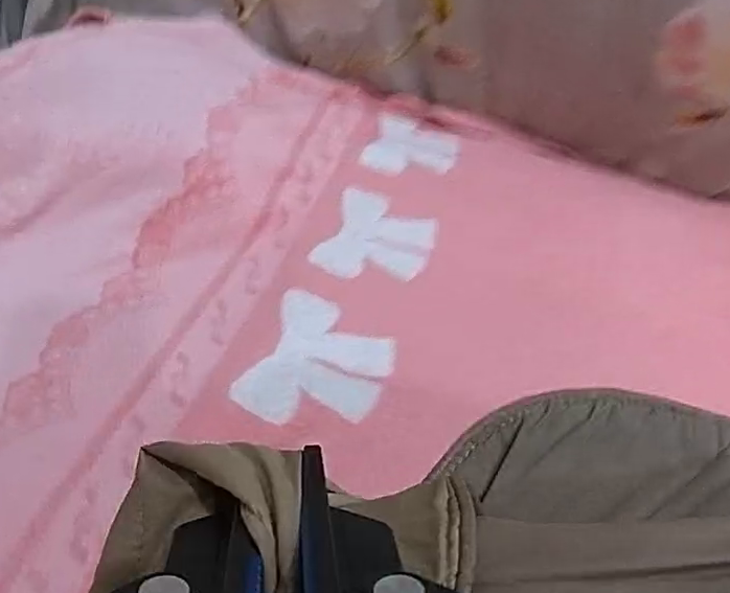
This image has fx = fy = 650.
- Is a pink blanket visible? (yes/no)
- Yes
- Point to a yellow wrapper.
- Not found
